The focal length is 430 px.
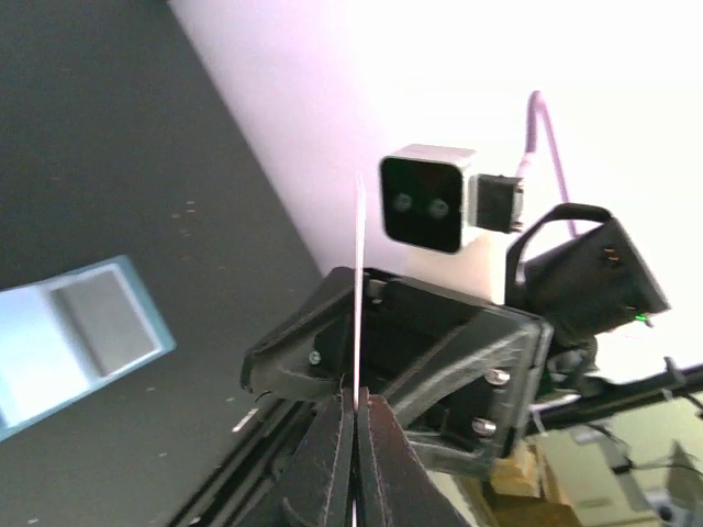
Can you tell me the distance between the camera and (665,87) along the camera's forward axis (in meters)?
0.526

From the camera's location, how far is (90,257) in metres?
0.413

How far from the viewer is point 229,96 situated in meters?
0.811

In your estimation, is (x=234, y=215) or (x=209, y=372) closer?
(x=209, y=372)

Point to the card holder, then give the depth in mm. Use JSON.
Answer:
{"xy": [77, 329], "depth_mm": 363}

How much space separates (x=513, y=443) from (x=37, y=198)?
17.27 inches

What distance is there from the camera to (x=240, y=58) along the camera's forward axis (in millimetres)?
784

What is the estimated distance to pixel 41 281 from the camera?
365mm

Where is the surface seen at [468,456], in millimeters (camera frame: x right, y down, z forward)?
(45, 74, 166)

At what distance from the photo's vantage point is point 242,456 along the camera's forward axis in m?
0.465

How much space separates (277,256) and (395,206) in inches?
19.89

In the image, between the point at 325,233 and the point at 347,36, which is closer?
the point at 347,36

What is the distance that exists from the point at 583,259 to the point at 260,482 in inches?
16.05

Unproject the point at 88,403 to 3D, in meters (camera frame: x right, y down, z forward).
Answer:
(-0.221, 0.114, 0.356)

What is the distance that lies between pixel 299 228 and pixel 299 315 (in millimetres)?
614

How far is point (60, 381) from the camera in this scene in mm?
335

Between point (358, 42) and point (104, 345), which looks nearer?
point (104, 345)

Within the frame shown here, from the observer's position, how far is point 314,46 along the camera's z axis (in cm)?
73.6
